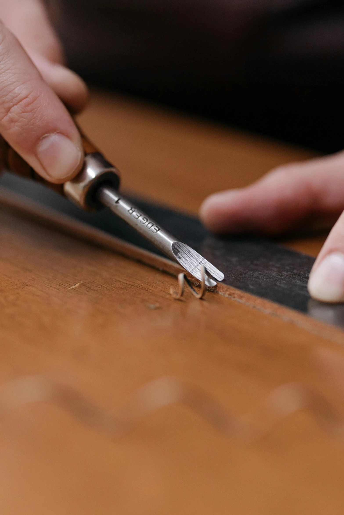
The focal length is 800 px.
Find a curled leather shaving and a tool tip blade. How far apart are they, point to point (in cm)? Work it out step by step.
Curled leather shaving: at (192, 289), depth ~ 23.5 cm
Tool tip blade: at (195, 263), depth ~ 24.0 cm
Gap in the image plane ~ 0.8 cm
Depth gap = 24.0 - 23.5 = 0.5 cm
Total distance = sqrt(gap in the image plane**2 + depth gap**2) = sqrt(0.8**2 + 0.5**2) = 0.9 cm
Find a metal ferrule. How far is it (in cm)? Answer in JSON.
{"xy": [91, 182], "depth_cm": 25.7}
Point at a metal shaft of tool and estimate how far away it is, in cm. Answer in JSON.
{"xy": [136, 219], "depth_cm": 25.2}
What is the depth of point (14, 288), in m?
0.232
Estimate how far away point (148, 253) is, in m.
0.258
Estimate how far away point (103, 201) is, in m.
0.260
